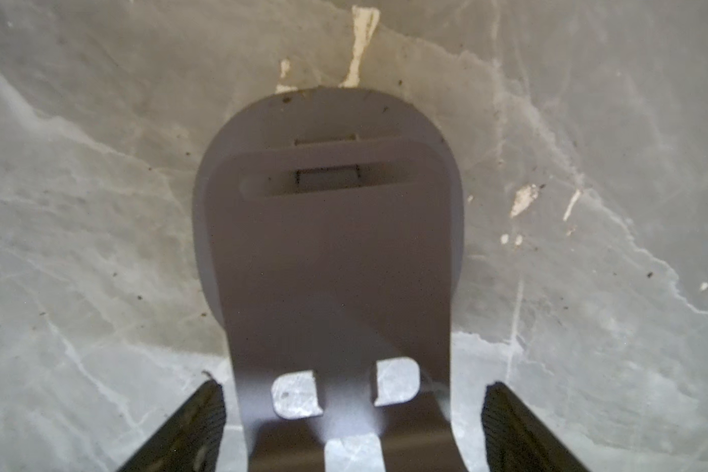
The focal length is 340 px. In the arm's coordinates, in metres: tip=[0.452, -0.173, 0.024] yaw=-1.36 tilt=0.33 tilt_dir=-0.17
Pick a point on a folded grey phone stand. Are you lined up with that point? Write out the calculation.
Folded grey phone stand: pixel (328, 251)
Where the gripper would land: (347, 401)
Offset right in the image ≈ -0.005 m
Offset up in the image ≈ 0.043 m
Image right, in the arm's axes = (cos(yaw), sin(yaw)) = (cos(-1.36), sin(-1.36)) = (0.209, -0.978)
Image up, in the arm's axes = (-sin(yaw), cos(yaw)) = (0.978, 0.209)
Move = offset right · image right + offset up · image up = -0.005 · (0.209, -0.978) + 0.043 · (0.978, 0.209) = (0.041, 0.014) m
Target = tip + move = (0.452, -0.173) + (0.041, 0.014) = (0.493, -0.159) m
Distance to move = √(0.041² + 0.014²) = 0.043 m
Lined up (within 0.02 m)? 0.043 ≥ 0.02, so no
